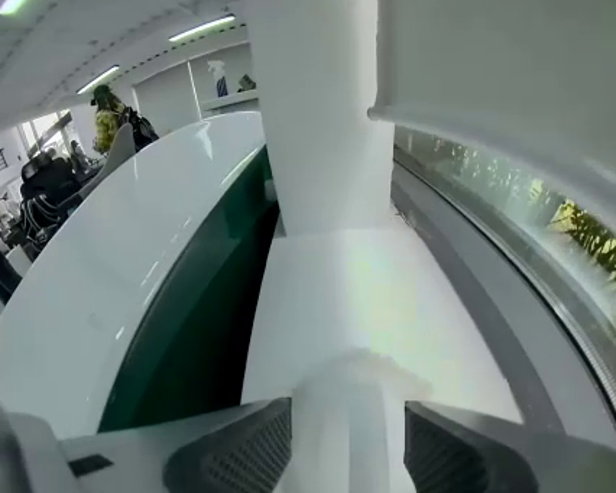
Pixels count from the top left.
What depth does the camera see the point at (379, 428) at?
(A) 13.8 cm
(B) 26.9 cm
A
How far apart, point to point, are the point at (379, 428) and the point at (485, 382)?
(A) 5.9 cm
(B) 11.6 cm
B
Give the depth of the point at (485, 382) relative to the camera.
(A) 7.0 cm
(B) 14.1 cm
B
The point at (438, 328) is it farther from camera than the point at (373, 246)?
(A) Yes
(B) No
B
I want to know how far the point at (305, 273) is from the camera.
(A) 47.8 cm
(B) 31.4 cm
B
Checking: how far is the point at (398, 396) from the point at (438, 328)?
(A) 2.1 cm
(B) 9.2 cm
(C) 4.4 cm
(D) 19.3 cm
B
What depth would a depth sensor at the camera report for the point at (398, 396)?
(A) 3.8 cm
(B) 7.7 cm
(C) 1.9 cm
(D) 15.7 cm
D
